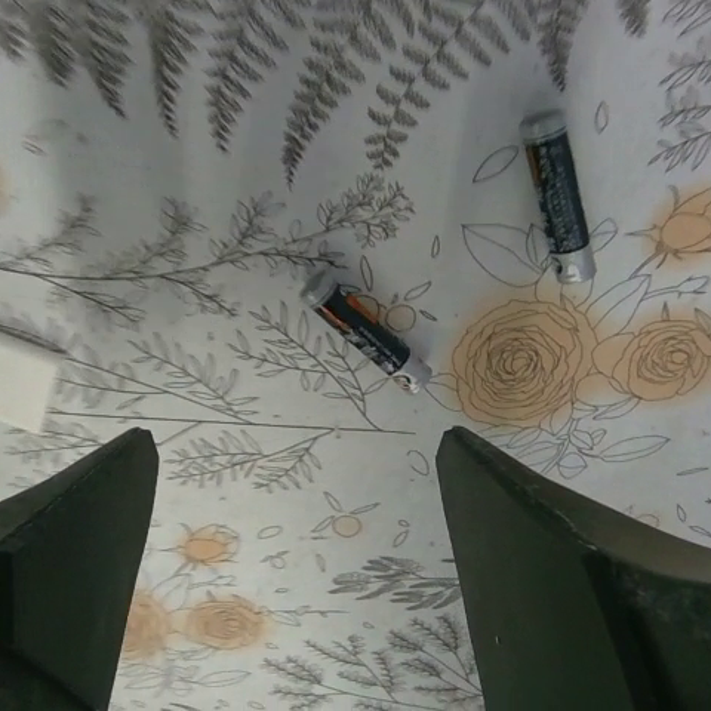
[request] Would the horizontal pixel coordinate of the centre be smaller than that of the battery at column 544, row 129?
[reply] Yes.
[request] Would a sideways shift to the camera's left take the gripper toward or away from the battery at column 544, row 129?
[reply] Away from.
